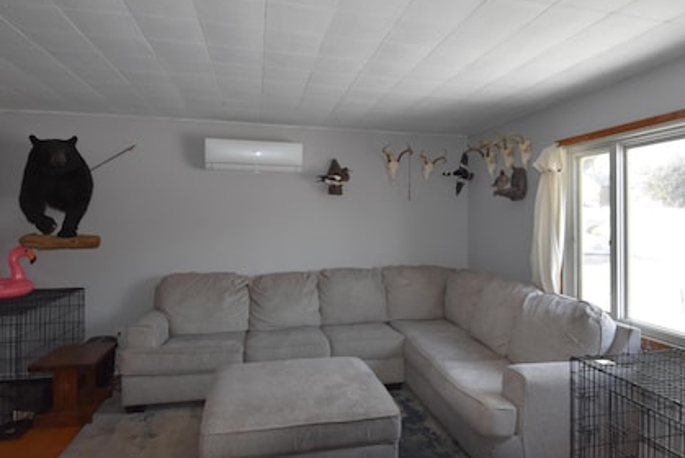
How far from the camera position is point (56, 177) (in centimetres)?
357

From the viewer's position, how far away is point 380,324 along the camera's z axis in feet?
12.9

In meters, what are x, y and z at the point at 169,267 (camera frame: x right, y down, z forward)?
(-1.56, 0.34, 4.18)

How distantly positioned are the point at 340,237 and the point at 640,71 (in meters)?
2.88

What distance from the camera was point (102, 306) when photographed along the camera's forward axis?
4088 millimetres

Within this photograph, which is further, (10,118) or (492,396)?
(10,118)

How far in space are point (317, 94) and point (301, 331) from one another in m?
1.96

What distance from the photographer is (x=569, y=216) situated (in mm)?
3228

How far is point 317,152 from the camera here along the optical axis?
4382 mm

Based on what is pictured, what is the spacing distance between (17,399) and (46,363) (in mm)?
544

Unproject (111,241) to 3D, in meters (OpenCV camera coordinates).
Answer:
(-2.03, 0.10, 4.10)

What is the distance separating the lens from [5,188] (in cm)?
397

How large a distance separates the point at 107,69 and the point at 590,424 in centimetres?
343

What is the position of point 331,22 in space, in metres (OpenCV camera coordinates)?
(-0.05, -0.96, 1.99)

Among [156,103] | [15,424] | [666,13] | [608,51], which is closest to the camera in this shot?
[666,13]

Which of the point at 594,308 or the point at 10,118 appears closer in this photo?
the point at 594,308

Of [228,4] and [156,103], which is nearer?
[228,4]

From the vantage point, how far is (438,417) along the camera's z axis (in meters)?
2.87

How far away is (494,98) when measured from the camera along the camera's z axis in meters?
3.19

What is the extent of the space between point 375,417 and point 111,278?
9.77 feet

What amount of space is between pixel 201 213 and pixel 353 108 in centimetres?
175

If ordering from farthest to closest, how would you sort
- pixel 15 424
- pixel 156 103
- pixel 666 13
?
pixel 156 103
pixel 15 424
pixel 666 13

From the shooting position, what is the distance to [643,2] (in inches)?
65.8
